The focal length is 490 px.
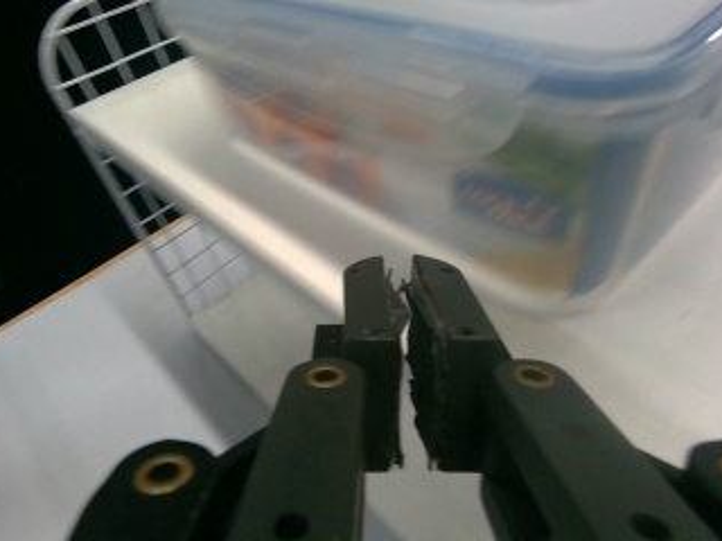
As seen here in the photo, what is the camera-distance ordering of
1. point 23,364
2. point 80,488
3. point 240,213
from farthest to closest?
point 23,364 > point 80,488 > point 240,213

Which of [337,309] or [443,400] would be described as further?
[337,309]

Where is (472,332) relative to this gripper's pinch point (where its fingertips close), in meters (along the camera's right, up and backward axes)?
(0.011, -0.004, 0.032)

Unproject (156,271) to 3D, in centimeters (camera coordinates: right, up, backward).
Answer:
(-20.4, -0.1, -48.7)

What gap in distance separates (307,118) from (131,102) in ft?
0.576

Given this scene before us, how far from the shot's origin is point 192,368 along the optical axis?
39.4cm

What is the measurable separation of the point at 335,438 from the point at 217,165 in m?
0.175

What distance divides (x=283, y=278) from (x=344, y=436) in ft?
0.343

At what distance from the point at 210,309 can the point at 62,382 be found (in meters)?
0.137

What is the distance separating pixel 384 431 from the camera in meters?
0.081

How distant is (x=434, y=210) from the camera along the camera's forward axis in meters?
0.137

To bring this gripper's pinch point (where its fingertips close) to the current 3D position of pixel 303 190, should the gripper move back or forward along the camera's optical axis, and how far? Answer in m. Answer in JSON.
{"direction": "forward", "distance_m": 0.074}

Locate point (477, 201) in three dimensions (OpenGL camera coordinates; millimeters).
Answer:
(29, 17, -123)

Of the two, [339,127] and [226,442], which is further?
[226,442]

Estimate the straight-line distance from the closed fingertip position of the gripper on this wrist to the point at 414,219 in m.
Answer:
0.041

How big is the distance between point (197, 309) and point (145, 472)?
40.2 centimetres

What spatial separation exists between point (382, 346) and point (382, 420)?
0.041 feet

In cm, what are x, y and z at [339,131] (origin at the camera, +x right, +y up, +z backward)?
(-0.6, 4.2, -14.7)

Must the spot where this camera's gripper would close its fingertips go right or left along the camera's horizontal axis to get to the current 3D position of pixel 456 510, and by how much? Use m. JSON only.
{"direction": "right", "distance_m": 0.046}

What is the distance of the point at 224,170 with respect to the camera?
20.8 centimetres

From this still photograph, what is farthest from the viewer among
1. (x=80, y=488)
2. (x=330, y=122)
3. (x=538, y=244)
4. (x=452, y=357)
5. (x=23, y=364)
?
(x=23, y=364)

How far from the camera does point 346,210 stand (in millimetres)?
172

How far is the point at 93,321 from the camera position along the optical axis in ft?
1.477

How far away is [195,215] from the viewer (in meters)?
0.199

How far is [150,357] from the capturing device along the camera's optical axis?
40.9 centimetres

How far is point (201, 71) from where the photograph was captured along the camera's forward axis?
200mm

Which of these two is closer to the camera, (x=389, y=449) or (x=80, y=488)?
(x=389, y=449)
